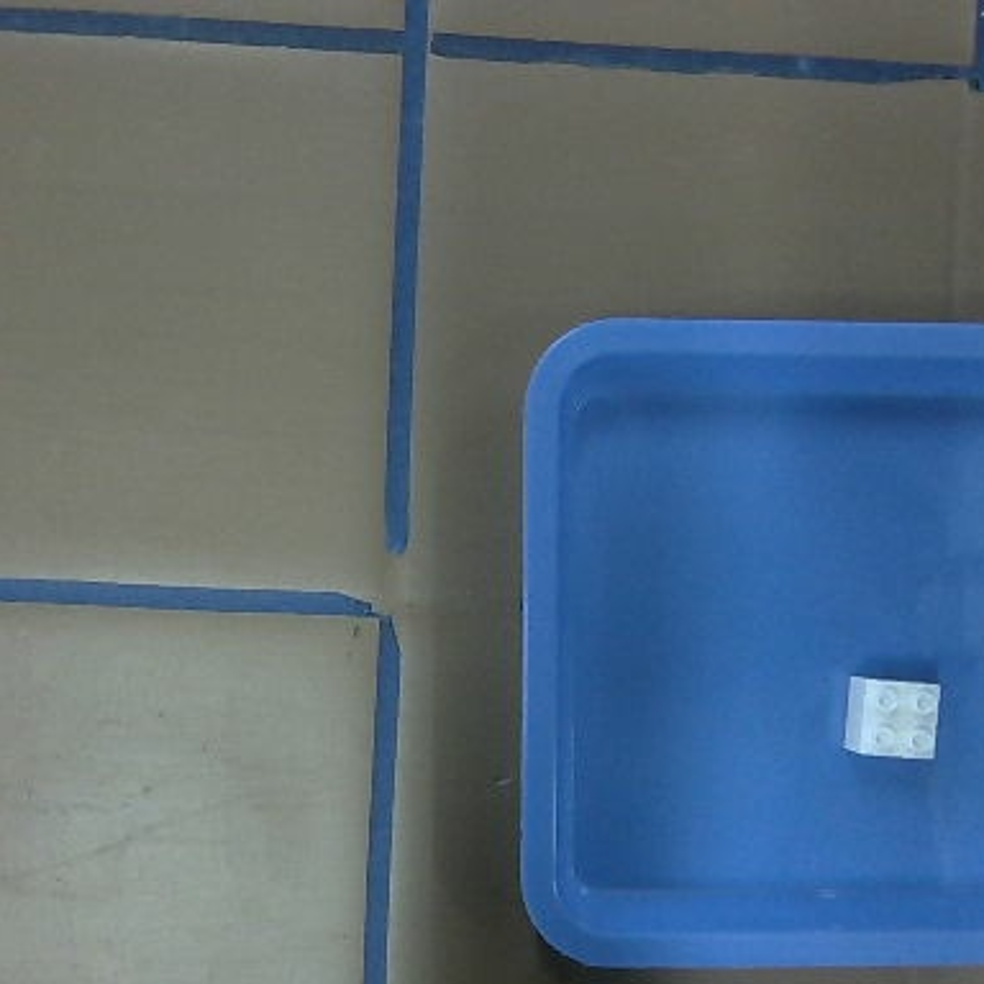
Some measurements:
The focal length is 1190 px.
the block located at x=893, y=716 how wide About 0.037 meters.
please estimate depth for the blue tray I'd say 0.516 meters.
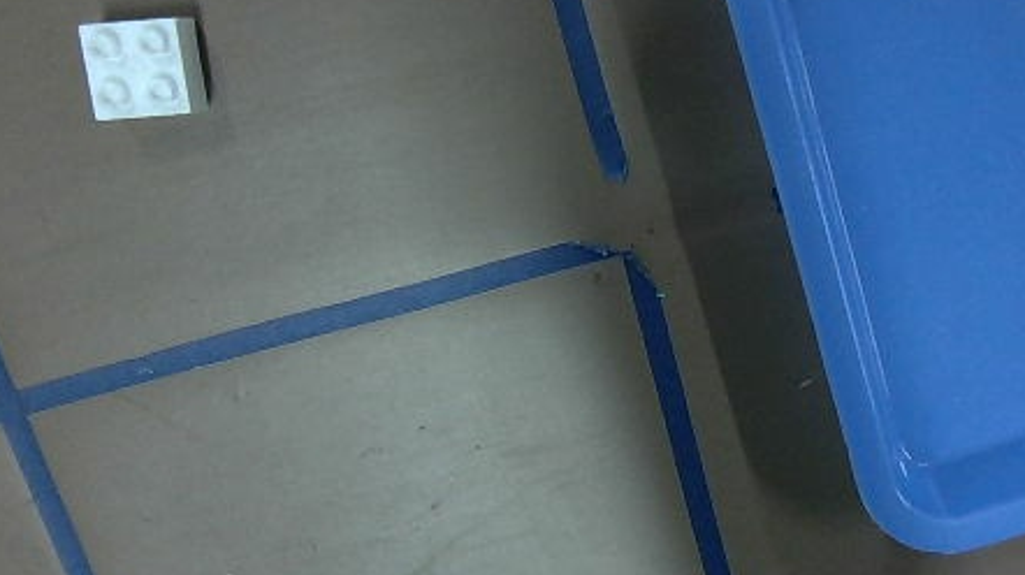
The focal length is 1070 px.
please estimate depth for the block I'd say 0.369 meters.
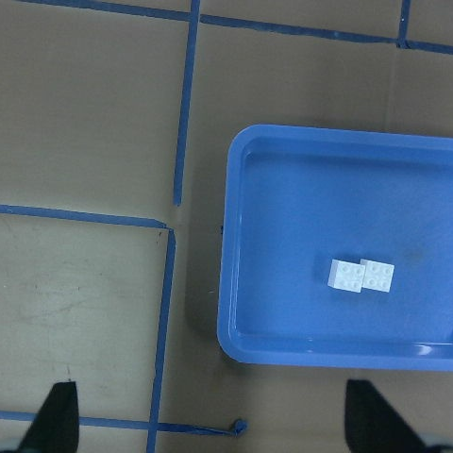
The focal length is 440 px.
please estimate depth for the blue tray I'd say 0.516 meters.
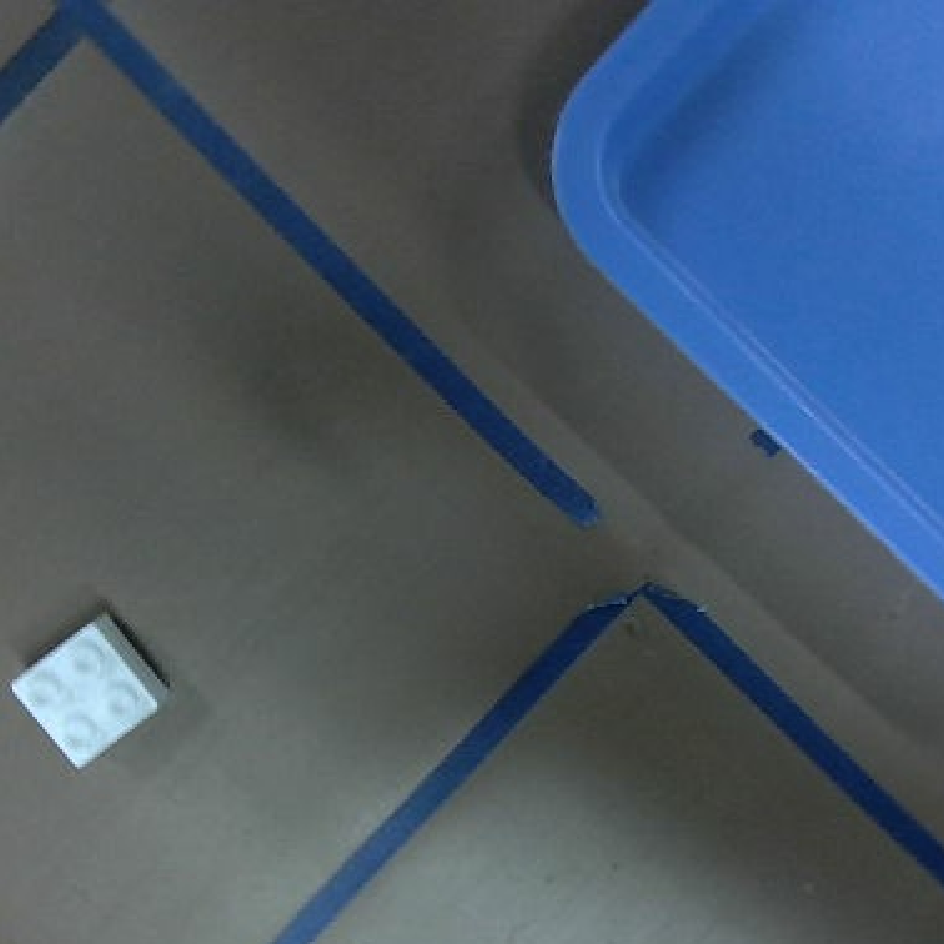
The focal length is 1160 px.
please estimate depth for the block I'd say 0.357 meters.
